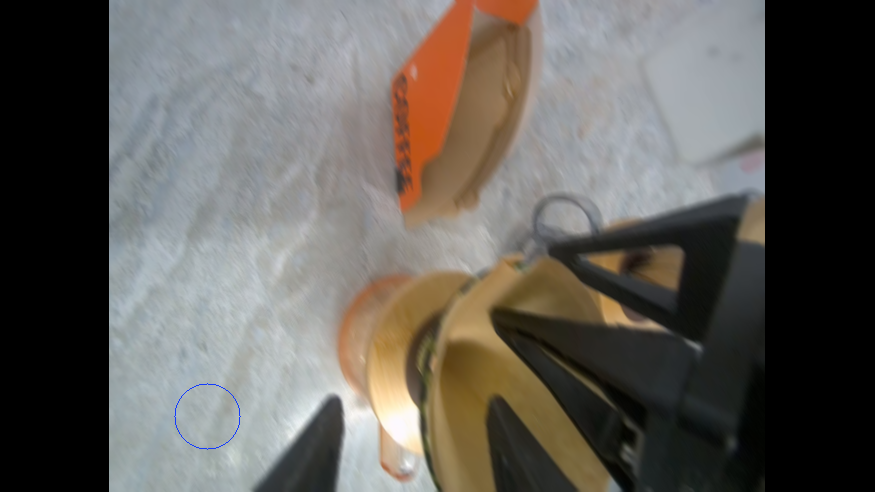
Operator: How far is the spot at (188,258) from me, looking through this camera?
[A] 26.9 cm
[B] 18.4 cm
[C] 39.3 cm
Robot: B
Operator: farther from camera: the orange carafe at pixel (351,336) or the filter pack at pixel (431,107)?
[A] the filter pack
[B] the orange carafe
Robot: B
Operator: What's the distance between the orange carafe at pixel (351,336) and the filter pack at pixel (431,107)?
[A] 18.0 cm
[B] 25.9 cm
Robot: A
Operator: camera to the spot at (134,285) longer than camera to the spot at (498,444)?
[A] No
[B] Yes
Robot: B
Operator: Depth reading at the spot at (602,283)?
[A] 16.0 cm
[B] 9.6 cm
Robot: A
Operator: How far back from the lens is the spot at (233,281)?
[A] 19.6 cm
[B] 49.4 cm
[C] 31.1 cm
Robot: A
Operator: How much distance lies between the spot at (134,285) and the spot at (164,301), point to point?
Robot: 2.0 cm
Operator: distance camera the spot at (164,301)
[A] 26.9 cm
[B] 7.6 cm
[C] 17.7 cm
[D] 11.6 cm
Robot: C
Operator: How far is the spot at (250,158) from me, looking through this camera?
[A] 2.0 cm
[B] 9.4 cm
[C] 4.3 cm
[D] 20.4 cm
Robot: D
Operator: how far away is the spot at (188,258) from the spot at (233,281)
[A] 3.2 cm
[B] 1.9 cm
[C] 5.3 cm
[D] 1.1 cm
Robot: A
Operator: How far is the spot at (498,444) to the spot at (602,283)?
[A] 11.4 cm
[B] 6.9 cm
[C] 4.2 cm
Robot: A
